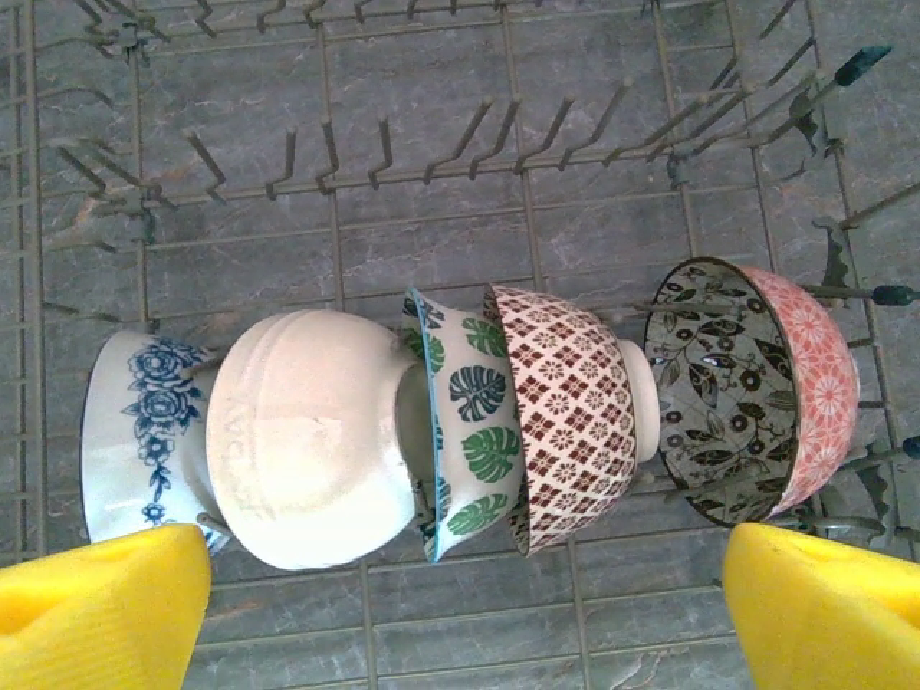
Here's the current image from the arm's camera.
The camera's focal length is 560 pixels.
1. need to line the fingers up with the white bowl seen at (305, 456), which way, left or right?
left
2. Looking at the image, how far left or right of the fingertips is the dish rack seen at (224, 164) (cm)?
15.3 to the left
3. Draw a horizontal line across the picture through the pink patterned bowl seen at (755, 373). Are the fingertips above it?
no
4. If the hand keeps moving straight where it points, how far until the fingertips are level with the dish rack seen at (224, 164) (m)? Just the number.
0.299
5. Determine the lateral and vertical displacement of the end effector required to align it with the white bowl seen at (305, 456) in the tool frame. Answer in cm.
5.9 to the left, 5.5 down
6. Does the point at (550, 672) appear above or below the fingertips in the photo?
below
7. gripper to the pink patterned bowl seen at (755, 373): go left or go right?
right
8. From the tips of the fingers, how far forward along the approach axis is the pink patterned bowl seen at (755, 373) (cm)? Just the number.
17.7
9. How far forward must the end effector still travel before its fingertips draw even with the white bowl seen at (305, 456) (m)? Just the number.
0.096
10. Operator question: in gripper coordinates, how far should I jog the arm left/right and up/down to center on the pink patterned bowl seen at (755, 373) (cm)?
14.5 to the right, 6.5 down
